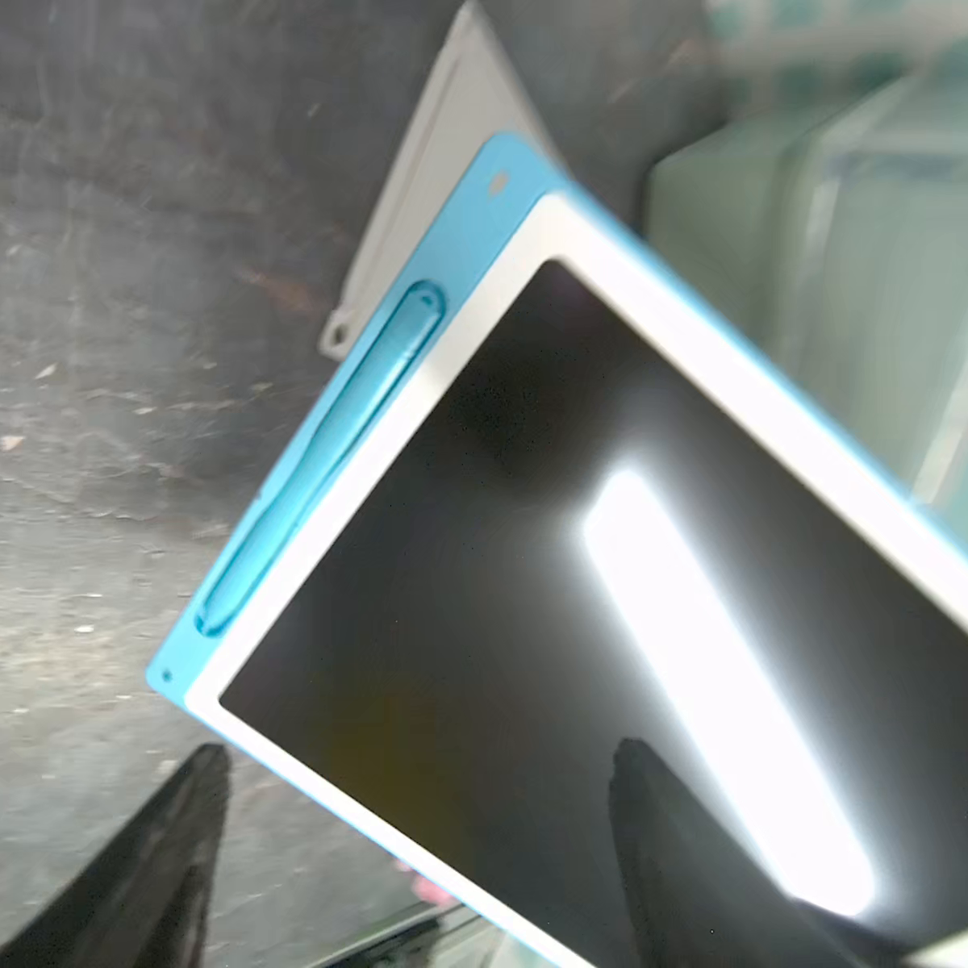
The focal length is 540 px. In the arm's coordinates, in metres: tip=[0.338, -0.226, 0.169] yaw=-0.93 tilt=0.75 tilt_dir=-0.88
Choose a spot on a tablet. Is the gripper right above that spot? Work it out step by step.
Tablet: pixel (579, 619)
Where the gripper would land: (252, 615)
Error right in the picture ≈ 0.061 m
Error up in the picture ≈ -0.003 m
Picture right, in the arm's axes = (cos(yaw), sin(yaw)) = (cos(-0.93), sin(-0.93)) = (0.598, -0.802)
Picture up, in the arm's axes = (-sin(yaw), cos(yaw)) = (0.802, 0.598)
Move = error right × picture right + error up × picture up = 0.061 × (0.598, -0.802) + (-0.003) × (0.802, 0.598) = (0.034, -0.051) m
Goal = tip + move = (0.338, -0.226) + (0.034, -0.051) = (0.372, -0.277) m
Length of the move = √(0.034² + (-0.051)²) = 0.061 m
Lined up (within 0.02 m)? 0.061 ≥ 0.02, so no
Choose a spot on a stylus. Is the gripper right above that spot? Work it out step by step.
Stylus: pixel (396, 348)
Where the gripper would land: (252, 615)
Error right in the picture ≈ 0.032 m
Error up in the picture ≈ 0.060 m
Picture right, in the arm's axes = (cos(yaw), sin(yaw)) = (cos(-0.93), sin(-0.93)) = (0.598, -0.802)
Picture up, in the arm's axes = (-sin(yaw), cos(yaw)) = (0.802, 0.598)
Move = error right × picture right + error up × picture up = 0.032 × (0.598, -0.802) + 0.060 × (0.802, 0.598) = (0.067, 0.010) m
Goal = tip + move = (0.338, -0.226) + (0.067, 0.010) = (0.405, -0.216) m
Length of the move = √(0.067² + 0.010²) = 0.068 m
Lined up (within 0.02 m)? 0.068 ≥ 0.02, so no
